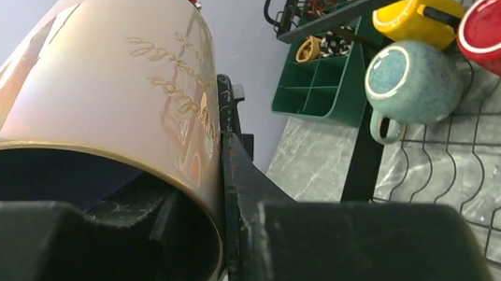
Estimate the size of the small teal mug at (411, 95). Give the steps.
True size ≈ 10.9 cm
Opposite edges: (388, 47), (424, 123)
Size in the image = √((424 − 388)² + (123 − 47)²) = 84 px
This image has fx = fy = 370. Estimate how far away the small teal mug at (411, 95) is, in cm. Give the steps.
Depth = focal length × true size / size in the image = 370 × 10.9 / 84 = 48.0 cm
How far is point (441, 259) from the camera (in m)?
0.031
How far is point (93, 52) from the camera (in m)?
0.109
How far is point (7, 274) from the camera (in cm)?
3.0
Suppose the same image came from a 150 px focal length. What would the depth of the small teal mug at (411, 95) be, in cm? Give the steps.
Depth = focal length × true size / size in the image = 150 × 10.9 / 84 = 19.5 cm
